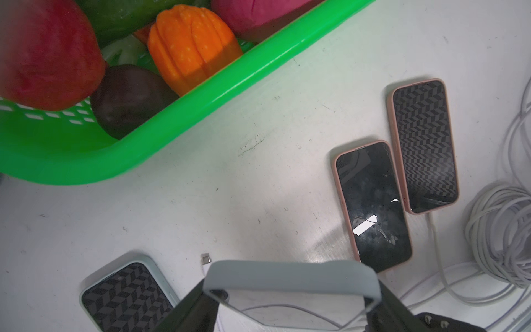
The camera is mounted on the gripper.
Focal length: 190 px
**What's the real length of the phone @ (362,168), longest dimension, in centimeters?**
14.7 cm end to end.

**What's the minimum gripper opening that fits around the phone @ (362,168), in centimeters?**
About 7.5 cm across.

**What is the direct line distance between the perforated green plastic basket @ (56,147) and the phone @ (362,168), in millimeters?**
265 mm or so.

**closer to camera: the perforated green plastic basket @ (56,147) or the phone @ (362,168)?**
The perforated green plastic basket is nearer.

